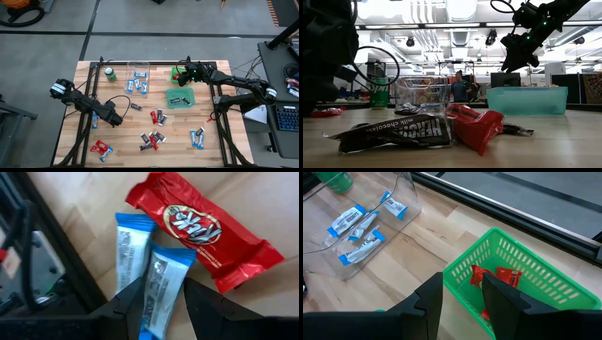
- The green basket at x=527, y=265 is how far from the point at x=368, y=264?
(A) 541 millimetres
(B) 153 millimetres
(C) 287 millimetres
(D) 1019 millimetres
- (C)
- The point at x=355, y=246 is how far from the point at x=453, y=241?
(A) 99 millimetres
(B) 446 millimetres
(C) 210 millimetres
- (C)
- The point at x=521, y=286 is how far from the point at x=553, y=284?
(A) 45 millimetres
(B) 21 millimetres
- (A)
- The point at x=532, y=246 is how far from the point at x=531, y=286?
(A) 7 millimetres
(B) 71 millimetres
(C) 33 millimetres
(D) 15 millimetres
- (B)
- what depth is the green basket at x=527, y=265 at
(A) 149 millimetres
(B) 302 millimetres
(C) 212 millimetres
(D) 430 millimetres
- (C)
- For this image, determine the depth of the point at x=532, y=246.
(A) 257 millimetres
(B) 134 millimetres
- (A)
- 100 millimetres — is the point at x=368, y=264 closer than that to the camera?
(A) Yes
(B) No
- (B)
- How far away does the point at x=553, y=284 sit from the point where this was shot?
(A) 94 millimetres
(B) 281 millimetres
(C) 135 millimetres
(D) 195 millimetres
- (D)
